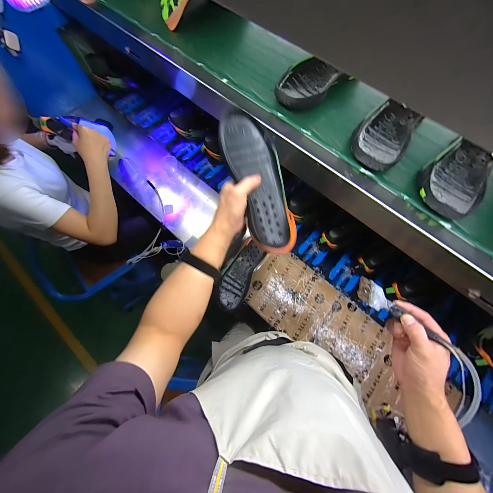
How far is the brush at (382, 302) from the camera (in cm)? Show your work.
Opposite edges: (359, 282), (449, 348)
Actual size parallel to the image plane ≈ 18.3 cm
Apparent size = √((449 − 359)² + (348 − 282)²) = 112 px
Focal length ≈ 220 px
Distance from the camera = focal length × actual size / apparent size = 220 × 18.3 / 112 = 35.9 cm
